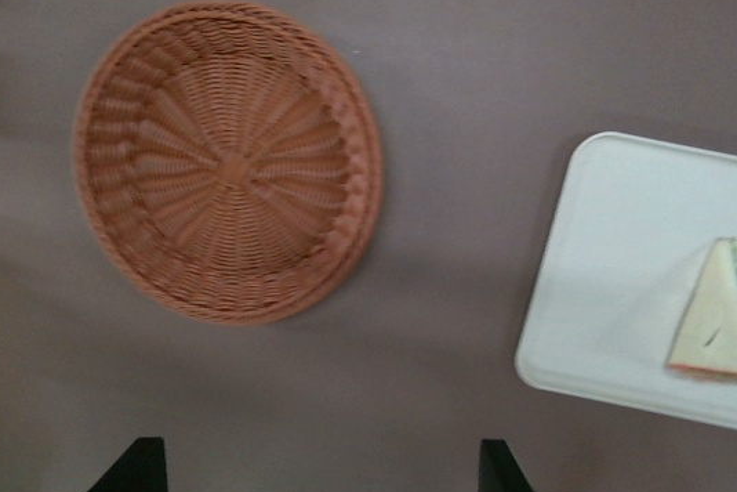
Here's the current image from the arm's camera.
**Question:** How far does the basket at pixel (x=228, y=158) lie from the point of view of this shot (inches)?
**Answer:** roughly 20.5 inches

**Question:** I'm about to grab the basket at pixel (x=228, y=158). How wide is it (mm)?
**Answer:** roughly 289 millimeters

